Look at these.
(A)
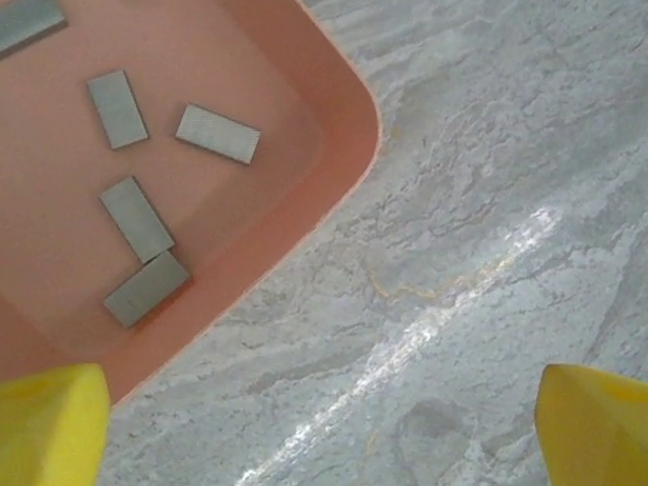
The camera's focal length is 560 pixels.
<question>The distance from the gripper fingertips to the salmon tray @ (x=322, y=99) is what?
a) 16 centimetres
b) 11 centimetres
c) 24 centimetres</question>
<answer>b</answer>
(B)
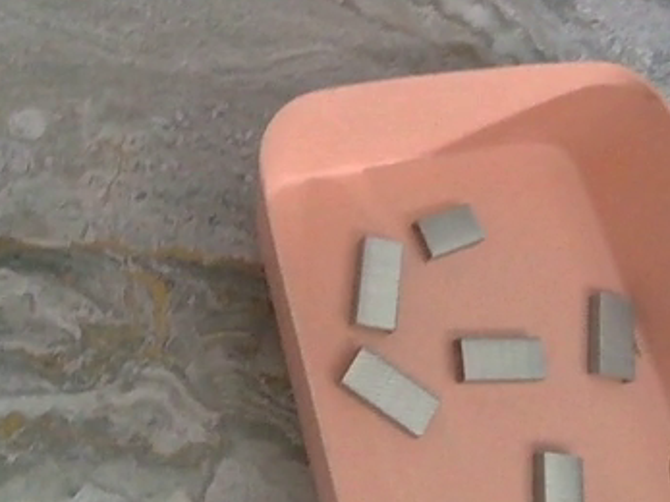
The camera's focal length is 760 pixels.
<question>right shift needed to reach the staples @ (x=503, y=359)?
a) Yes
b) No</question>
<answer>a</answer>
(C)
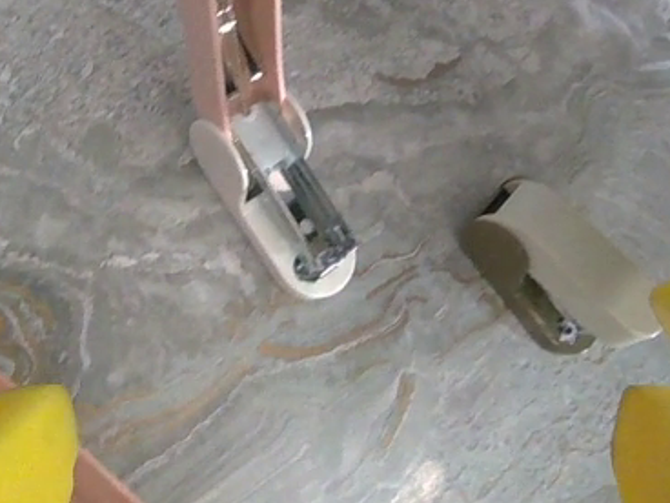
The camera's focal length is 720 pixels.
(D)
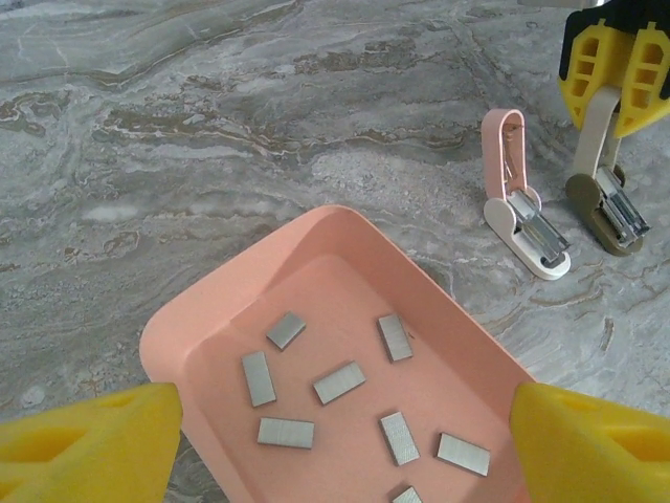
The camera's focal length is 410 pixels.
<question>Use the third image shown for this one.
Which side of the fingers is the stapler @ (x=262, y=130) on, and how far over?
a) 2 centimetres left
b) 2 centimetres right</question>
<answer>a</answer>
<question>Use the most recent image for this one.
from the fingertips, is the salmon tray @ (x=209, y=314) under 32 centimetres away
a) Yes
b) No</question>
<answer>a</answer>
